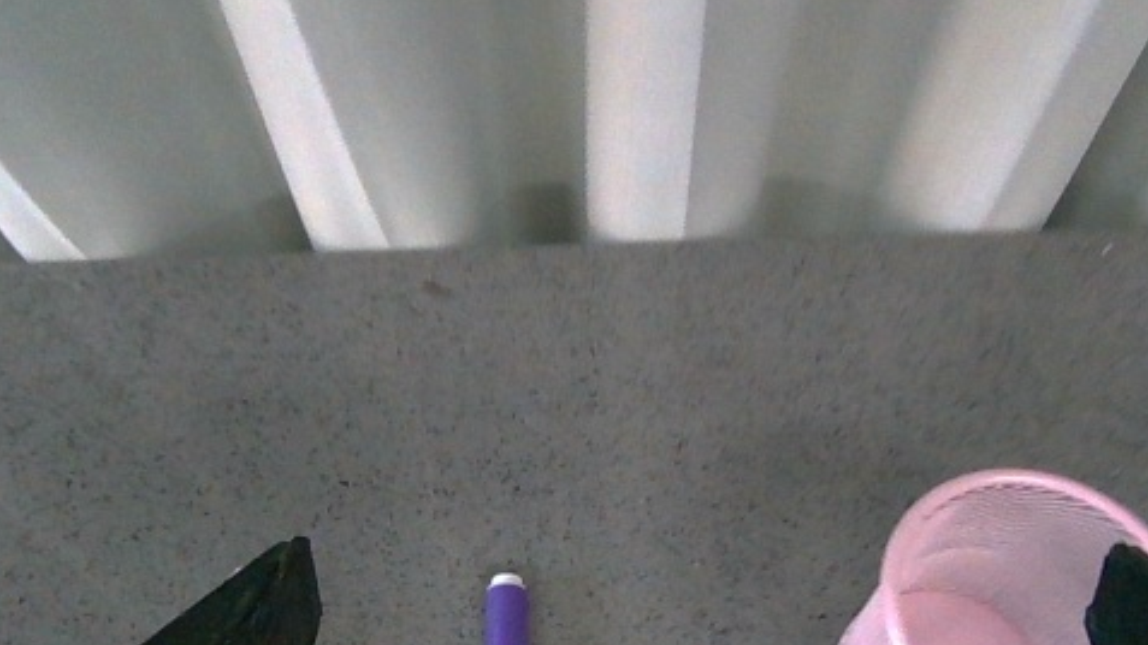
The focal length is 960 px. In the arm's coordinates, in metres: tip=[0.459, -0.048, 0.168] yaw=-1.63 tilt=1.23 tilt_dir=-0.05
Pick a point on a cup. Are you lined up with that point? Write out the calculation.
Cup: pixel (963, 619)
Spot straight below the gripper: below the picture
Gap right in the picture ≈ 0.116 m
Gap up in the picture ≈ 0.109 m
Picture right, in the arm's axes = (cos(yaw), sin(yaw)) = (cos(-1.63), sin(-1.63)) = (-0.059, -0.998)
Picture up, in the arm's axes = (-sin(yaw), cos(yaw)) = (0.998, -0.059)
Move = gap right × picture right + gap up × picture up = 0.116 × (-0.059, -0.998) + 0.109 × (0.998, -0.059) = (0.102, -0.122) m
Goal = tip + move = (0.459, -0.048) + (0.102, -0.122) = (0.561, -0.170) m
Length of the move = √(0.102² + (-0.122)²) = 0.159 m
Lined up (within 0.02 m)? 0.159 ≥ 0.02, so no
